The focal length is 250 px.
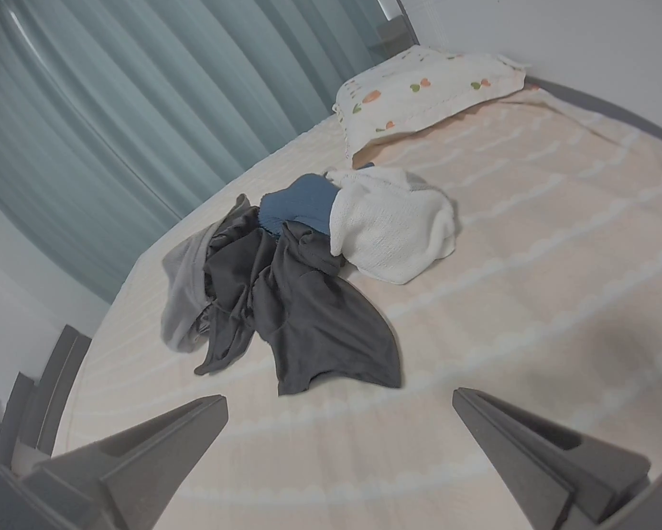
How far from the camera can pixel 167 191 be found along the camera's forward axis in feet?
4.71

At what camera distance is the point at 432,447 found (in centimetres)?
15.4

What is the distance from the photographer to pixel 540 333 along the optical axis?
16.1 centimetres

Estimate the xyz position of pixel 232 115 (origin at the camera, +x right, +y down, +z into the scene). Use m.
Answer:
(-0.543, -0.824, 1.187)

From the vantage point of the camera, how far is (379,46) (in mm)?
1019

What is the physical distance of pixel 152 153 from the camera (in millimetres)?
1251

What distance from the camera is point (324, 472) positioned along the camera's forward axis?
0.587 ft

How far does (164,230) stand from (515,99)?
80.52 inches

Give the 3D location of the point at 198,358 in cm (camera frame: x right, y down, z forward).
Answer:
(-22.8, 16.0, 37.8)

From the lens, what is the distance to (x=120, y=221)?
1521mm

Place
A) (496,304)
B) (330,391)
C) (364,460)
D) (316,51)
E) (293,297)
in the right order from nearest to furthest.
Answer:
(364,460)
(496,304)
(330,391)
(293,297)
(316,51)

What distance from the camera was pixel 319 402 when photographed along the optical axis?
0.23 meters

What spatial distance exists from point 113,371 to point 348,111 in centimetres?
99.9

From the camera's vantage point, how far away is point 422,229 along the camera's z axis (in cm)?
24.8

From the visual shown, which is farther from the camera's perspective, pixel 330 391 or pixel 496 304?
pixel 330 391

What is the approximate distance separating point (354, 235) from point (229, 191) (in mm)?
984

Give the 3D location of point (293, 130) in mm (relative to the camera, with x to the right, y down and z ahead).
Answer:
(-212, -754, 1285)

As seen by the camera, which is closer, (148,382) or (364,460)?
(364,460)

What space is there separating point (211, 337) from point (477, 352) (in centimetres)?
37.6

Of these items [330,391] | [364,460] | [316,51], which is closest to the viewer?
[364,460]

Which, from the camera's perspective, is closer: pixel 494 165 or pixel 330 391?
pixel 330 391

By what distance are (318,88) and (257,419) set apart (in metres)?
1.46

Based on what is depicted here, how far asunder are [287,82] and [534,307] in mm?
1419
